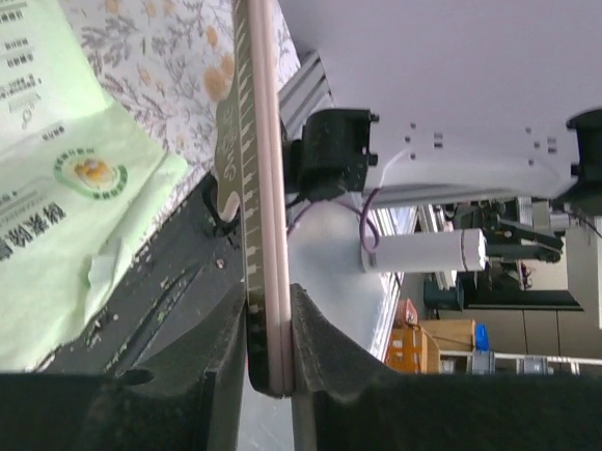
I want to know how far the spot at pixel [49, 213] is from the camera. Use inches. 11 inches.
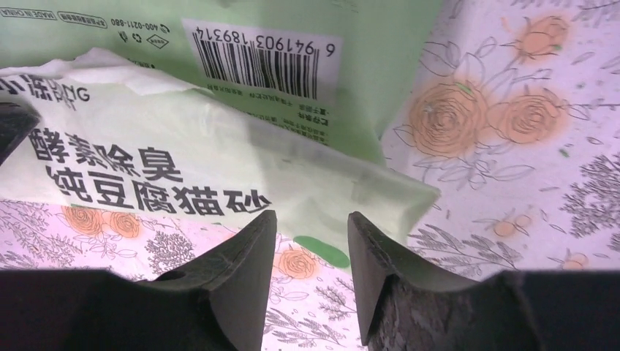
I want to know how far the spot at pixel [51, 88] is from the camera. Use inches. 6 inches.
